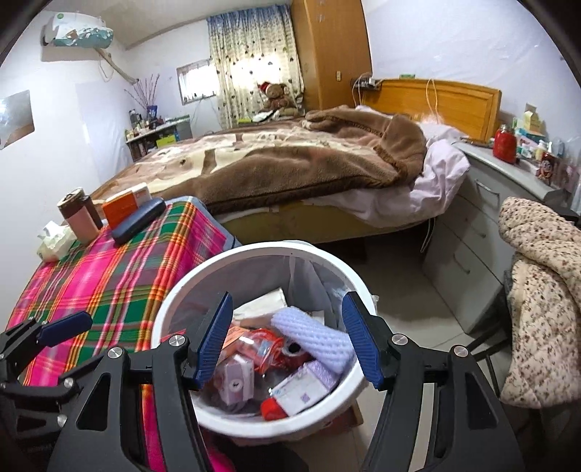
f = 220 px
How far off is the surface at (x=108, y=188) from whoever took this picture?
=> 0.9 metres, roughly.
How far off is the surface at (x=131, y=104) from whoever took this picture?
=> 1.9 metres, roughly.
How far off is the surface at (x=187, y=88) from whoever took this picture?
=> 2.1 metres, roughly.
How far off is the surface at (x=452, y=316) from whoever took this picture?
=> 0.6 metres, roughly.
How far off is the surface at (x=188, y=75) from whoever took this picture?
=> 2.0 metres, roughly.
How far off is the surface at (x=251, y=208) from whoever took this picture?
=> 0.7 metres, roughly.
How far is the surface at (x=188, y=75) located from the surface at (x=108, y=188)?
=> Around 2.1 metres.
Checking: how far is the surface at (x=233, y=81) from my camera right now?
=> About 2.1 metres from the camera.
